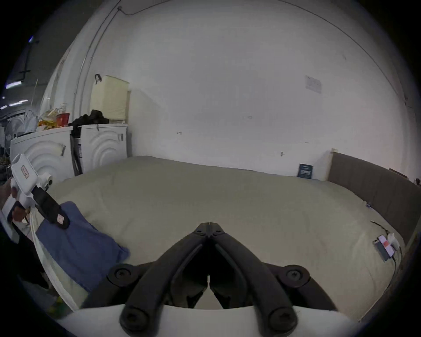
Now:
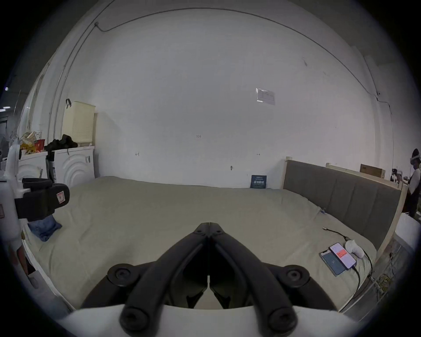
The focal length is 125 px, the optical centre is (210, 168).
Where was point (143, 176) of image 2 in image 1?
[184, 156]
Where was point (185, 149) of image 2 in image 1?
[235, 129]
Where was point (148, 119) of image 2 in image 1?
[193, 96]
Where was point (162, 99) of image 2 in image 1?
[208, 75]
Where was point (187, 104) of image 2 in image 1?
[237, 82]
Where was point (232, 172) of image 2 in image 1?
[281, 158]
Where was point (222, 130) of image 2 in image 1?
[274, 114]
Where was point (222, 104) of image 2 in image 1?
[274, 87]
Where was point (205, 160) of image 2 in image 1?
[256, 143]
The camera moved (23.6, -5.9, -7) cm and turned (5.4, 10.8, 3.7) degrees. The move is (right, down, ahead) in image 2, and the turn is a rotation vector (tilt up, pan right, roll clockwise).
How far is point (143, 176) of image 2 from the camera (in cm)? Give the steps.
In image 1: (184, 156)
Lens distortion: too large to triangulate
Depth by eye ≈ 119.4 cm
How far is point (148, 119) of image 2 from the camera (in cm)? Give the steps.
In image 1: (193, 96)
Lens distortion: too large to triangulate
Depth by eye ≈ 110.6 cm
